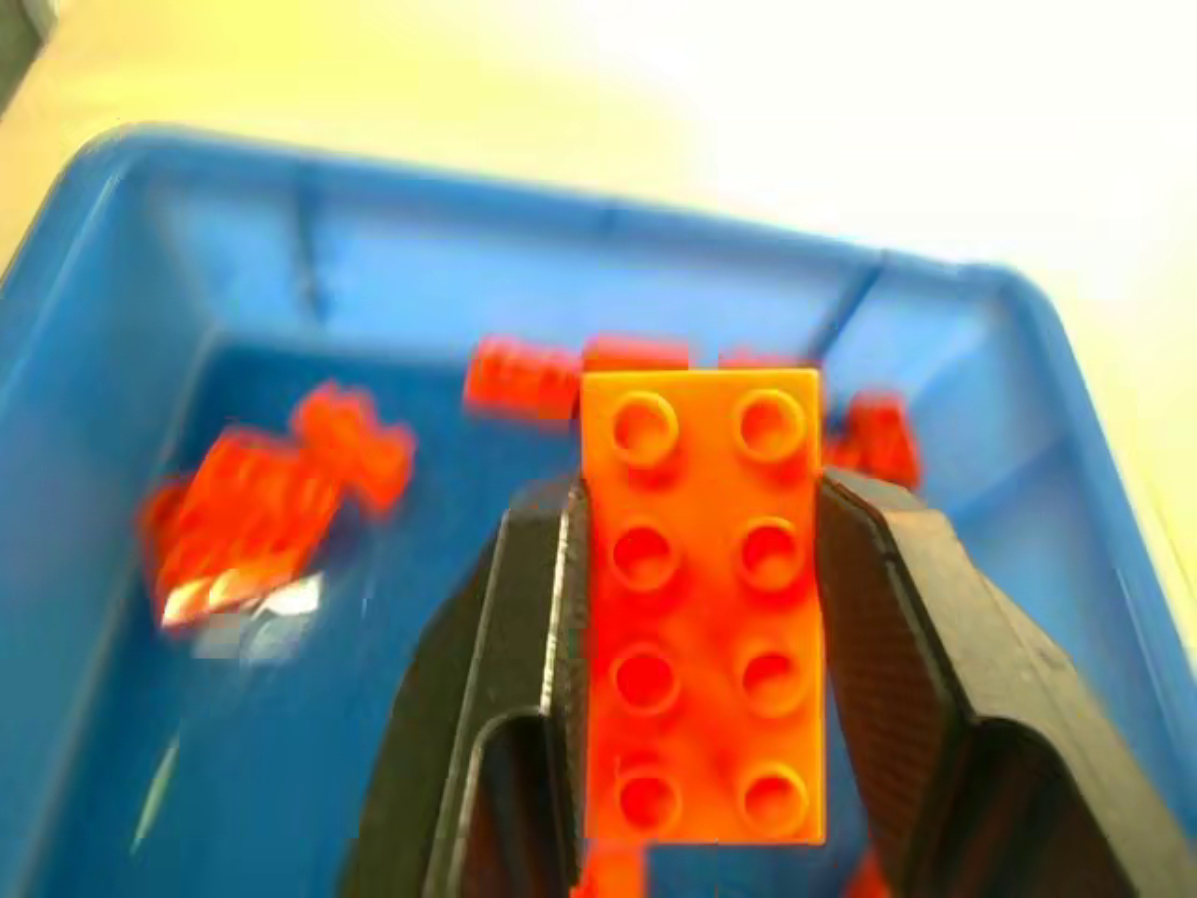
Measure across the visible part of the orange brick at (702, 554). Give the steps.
True size ≈ 5.9 cm
Endpoints: (700, 371), (707, 843)
Apparent size = √((707 − 700)² + (843 − 371)²) = 472 px
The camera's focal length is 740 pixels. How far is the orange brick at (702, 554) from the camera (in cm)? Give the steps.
Depth = focal length × true size / apparent size = 740 × 5.9 / 472 = 9.2 cm
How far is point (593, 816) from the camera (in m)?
0.09
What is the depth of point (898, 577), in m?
0.07
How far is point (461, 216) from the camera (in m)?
0.17
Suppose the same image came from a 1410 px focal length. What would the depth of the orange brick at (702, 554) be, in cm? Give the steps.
Depth = focal length × true size / apparent size = 1410 × 5.9 / 472 = 17.6 cm
